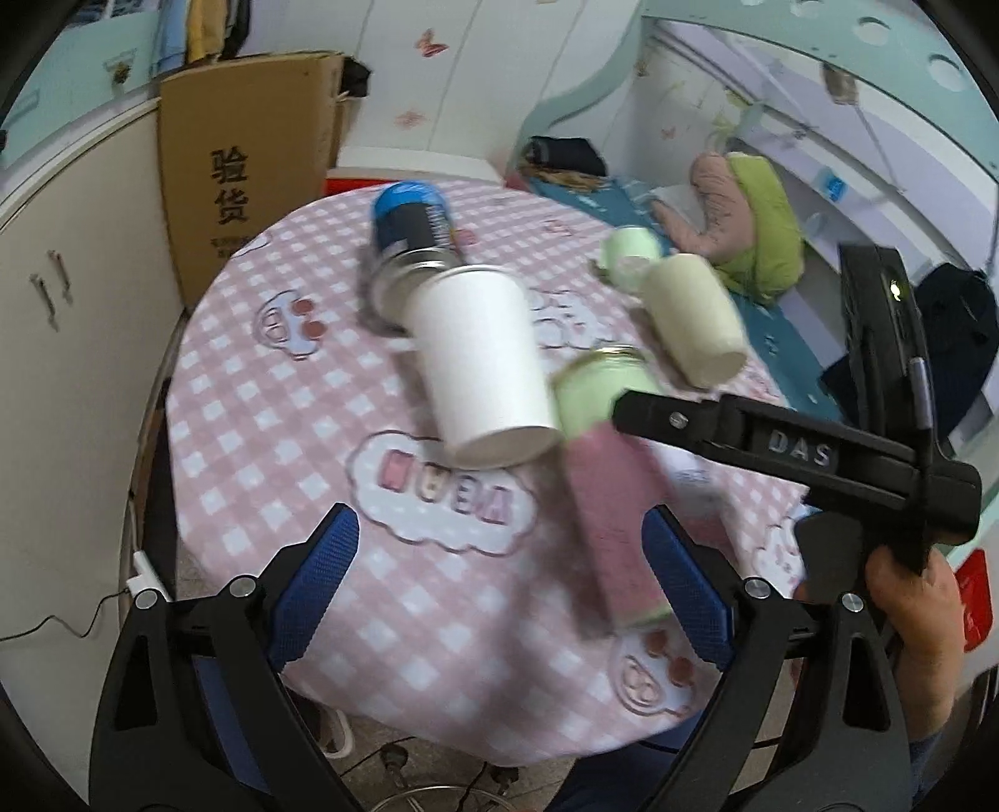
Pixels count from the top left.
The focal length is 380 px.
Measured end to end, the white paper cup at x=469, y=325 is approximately 11 centimeters.
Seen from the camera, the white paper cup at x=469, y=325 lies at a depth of 18 centimeters.
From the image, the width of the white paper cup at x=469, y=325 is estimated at 6 centimeters.
